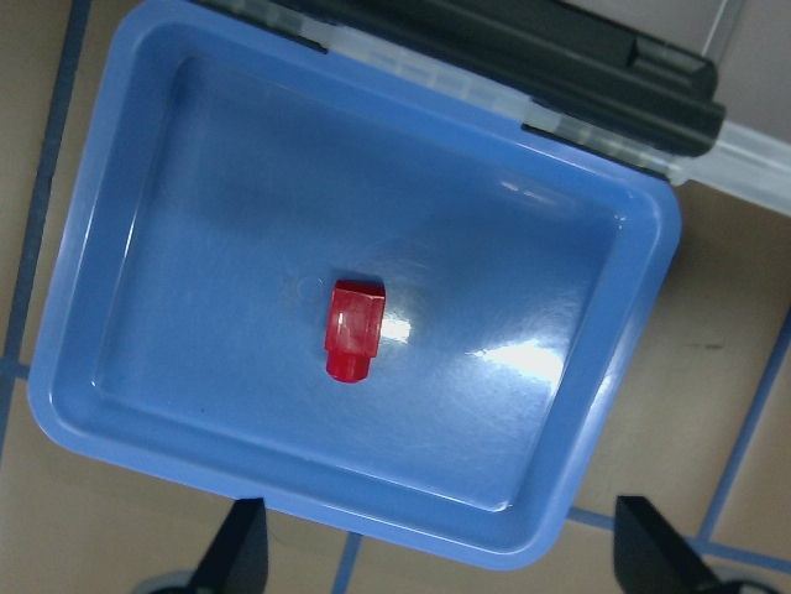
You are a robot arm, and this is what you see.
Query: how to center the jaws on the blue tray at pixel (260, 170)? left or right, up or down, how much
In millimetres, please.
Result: 95 to the left; 115 up
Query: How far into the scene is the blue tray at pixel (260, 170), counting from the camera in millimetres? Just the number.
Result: 342
